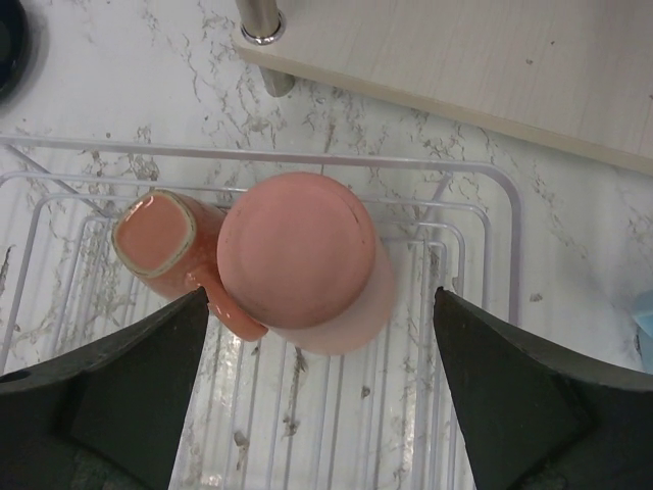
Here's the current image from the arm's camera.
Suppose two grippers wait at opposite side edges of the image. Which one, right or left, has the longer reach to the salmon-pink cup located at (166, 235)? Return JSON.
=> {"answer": "right"}
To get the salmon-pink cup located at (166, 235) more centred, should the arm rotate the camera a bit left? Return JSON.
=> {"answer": "yes"}
